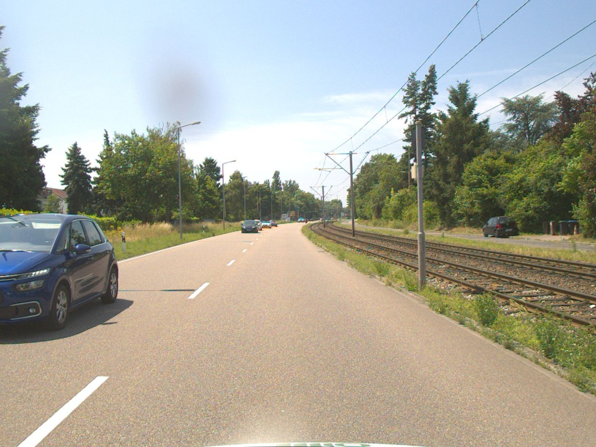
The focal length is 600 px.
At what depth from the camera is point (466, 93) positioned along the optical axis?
214 feet

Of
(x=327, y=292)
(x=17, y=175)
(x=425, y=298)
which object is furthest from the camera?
(x=17, y=175)

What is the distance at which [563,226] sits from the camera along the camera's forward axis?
40.7 metres

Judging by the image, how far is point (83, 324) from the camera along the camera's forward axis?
8832 millimetres

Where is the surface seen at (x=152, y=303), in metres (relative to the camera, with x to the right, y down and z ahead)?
(-2.69, 1.41, 11.11)

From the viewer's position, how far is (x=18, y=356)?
269 inches

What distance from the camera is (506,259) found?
2060cm

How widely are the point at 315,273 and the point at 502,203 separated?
3538 centimetres

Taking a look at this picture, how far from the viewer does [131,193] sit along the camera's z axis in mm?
68006

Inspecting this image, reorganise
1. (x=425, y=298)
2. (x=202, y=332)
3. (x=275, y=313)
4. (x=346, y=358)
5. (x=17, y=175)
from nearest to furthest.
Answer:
(x=346, y=358) < (x=202, y=332) < (x=275, y=313) < (x=425, y=298) < (x=17, y=175)

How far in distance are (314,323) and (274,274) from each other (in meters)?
8.40

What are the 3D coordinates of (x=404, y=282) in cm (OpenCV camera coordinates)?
(251, 134, 1424)

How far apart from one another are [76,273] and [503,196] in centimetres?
4433

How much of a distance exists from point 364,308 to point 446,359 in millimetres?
3802

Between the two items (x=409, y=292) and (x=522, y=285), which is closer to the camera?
(x=409, y=292)

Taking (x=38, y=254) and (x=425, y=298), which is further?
(x=425, y=298)

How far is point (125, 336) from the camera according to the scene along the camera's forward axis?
789 centimetres

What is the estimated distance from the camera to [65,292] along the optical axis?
29.0 feet

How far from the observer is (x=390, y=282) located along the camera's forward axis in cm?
1476

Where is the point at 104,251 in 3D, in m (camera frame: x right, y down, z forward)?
(-3.42, 0.47, 10.57)

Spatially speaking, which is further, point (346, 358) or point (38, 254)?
point (38, 254)

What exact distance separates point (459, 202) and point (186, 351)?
2139 inches

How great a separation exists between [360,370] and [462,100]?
206 ft
